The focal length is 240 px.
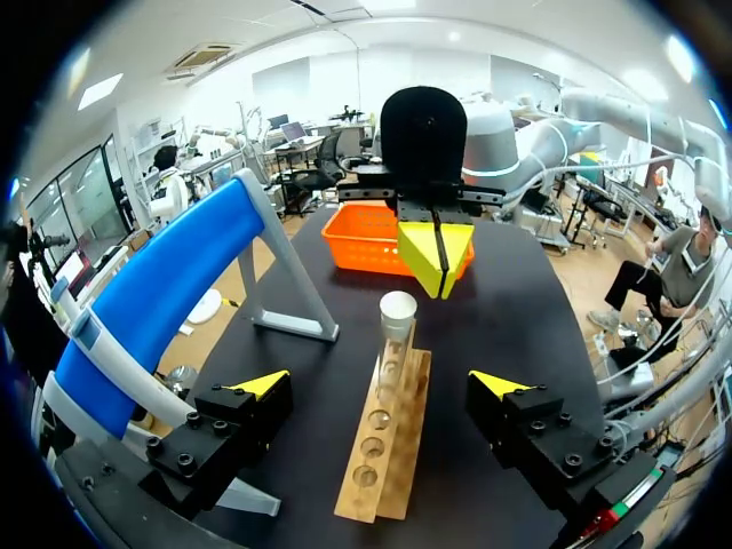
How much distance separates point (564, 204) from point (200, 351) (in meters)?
4.513

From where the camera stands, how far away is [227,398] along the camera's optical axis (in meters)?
0.063

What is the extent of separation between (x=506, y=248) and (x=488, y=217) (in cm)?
198.3

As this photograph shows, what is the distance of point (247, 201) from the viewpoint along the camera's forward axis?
0.738 feet

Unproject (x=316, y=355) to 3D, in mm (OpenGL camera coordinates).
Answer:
(-95, -108, -362)

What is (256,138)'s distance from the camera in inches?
91.18

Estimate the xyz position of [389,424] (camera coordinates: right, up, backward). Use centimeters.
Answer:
(1.2, -13.4, -20.7)

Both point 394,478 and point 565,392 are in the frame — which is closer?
point 394,478

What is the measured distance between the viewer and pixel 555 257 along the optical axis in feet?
5.973

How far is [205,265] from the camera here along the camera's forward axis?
0.577ft

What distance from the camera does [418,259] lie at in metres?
0.134

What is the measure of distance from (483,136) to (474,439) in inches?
14.32

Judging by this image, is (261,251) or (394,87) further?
(394,87)

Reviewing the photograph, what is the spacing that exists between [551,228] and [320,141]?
2.379 m

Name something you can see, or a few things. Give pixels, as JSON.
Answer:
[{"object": "test tube", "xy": [395, 339]}]

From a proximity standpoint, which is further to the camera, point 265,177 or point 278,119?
point 278,119

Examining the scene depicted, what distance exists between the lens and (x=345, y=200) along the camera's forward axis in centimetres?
18.6

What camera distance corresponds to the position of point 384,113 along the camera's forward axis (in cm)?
14.4
